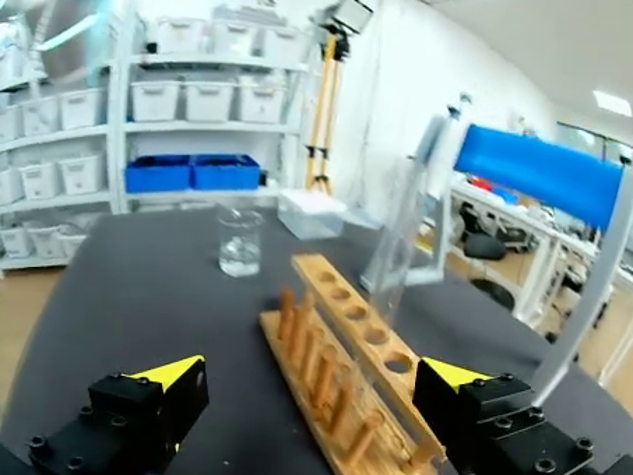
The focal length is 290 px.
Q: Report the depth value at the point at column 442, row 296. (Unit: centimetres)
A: Roughly 44 cm from the viewpoint.
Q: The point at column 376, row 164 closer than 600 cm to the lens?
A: Yes.
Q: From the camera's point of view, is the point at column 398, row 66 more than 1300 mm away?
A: Yes.
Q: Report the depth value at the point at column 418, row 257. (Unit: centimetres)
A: About 58 cm from the camera.
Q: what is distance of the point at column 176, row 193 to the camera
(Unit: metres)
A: It's roughly 1.61 m from the lens.
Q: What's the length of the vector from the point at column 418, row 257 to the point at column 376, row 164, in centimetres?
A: Somewhere around 235 cm.
